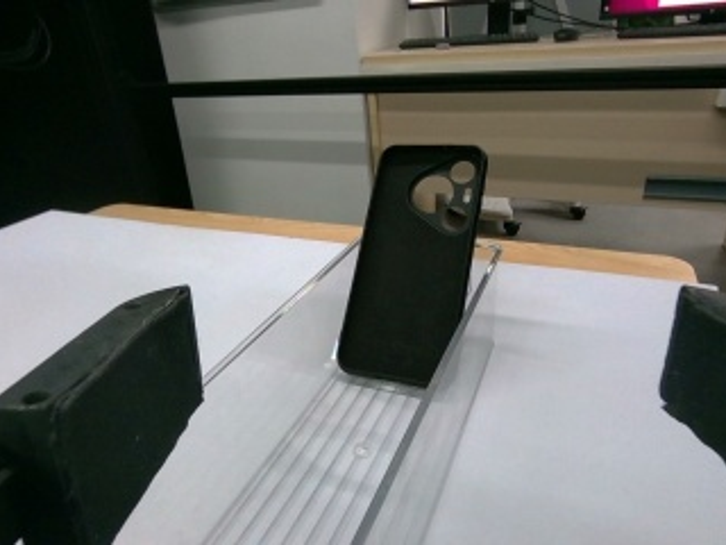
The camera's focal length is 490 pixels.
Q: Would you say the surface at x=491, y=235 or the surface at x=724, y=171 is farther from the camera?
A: The surface at x=491, y=235
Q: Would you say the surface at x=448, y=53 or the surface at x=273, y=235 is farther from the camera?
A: The surface at x=448, y=53
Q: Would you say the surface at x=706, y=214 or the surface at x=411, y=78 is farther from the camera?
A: The surface at x=706, y=214
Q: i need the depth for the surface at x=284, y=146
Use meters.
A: 1.7m
